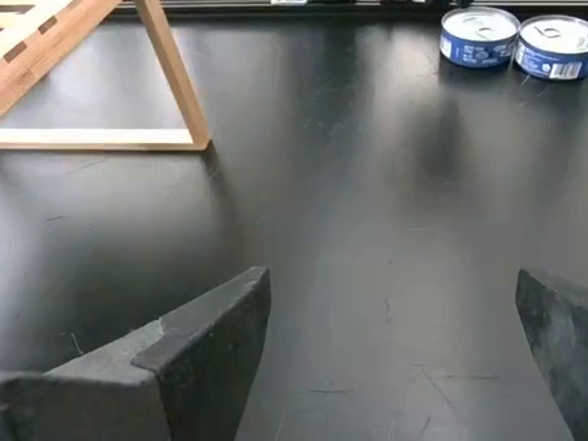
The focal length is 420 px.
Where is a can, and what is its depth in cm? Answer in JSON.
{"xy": [479, 29], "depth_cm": 46.6}
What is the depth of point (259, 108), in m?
0.438
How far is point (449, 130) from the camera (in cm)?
40.1
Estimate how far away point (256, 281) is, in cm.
9.5
